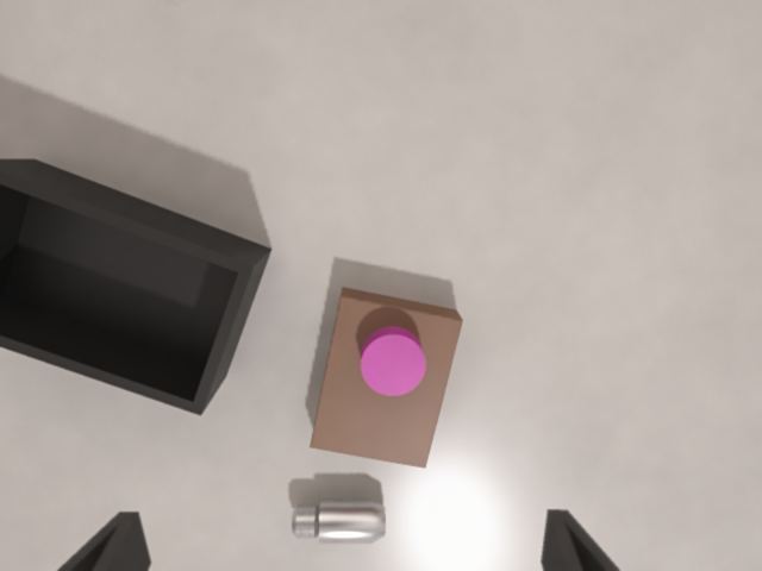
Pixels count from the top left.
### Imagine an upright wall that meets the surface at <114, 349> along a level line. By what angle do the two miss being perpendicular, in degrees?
90°

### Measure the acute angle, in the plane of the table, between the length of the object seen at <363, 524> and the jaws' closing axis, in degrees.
2°

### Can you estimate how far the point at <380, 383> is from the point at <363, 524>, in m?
0.079 meters

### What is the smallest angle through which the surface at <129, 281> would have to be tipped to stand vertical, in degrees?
90°

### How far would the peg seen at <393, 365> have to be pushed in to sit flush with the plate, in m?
0.012 meters

